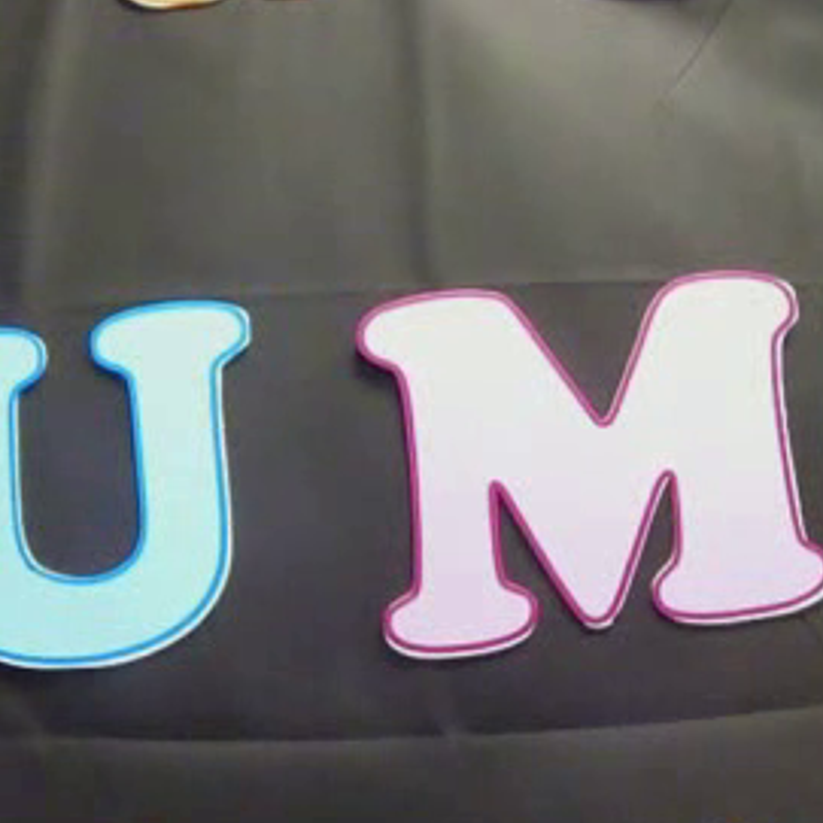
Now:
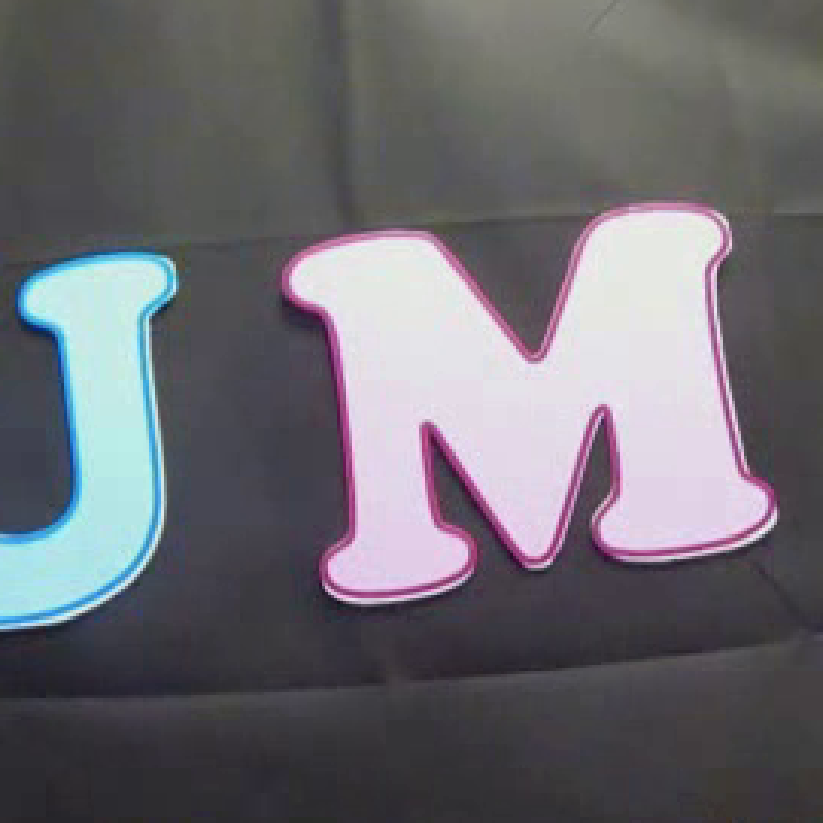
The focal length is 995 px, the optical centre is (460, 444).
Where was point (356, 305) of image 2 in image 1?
[429, 363]
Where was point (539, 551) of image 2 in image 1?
[599, 611]
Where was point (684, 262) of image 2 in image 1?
[751, 330]
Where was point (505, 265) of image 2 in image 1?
[576, 328]
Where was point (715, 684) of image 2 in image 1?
[764, 745]
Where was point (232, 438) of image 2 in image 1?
[301, 489]
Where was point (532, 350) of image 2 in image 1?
[601, 414]
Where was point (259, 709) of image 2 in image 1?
[315, 757]
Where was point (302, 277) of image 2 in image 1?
[376, 333]
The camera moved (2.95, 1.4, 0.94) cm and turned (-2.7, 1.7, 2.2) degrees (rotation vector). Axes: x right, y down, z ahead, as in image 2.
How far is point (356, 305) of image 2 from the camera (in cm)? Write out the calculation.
Match in image 1: (429, 363)
Lens distortion: too large to triangulate
Depth by eye ≈ 77.1 cm
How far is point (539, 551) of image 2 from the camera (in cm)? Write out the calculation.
Match in image 1: (599, 611)
Lens distortion: too large to triangulate
Depth by eye ≈ 74.9 cm
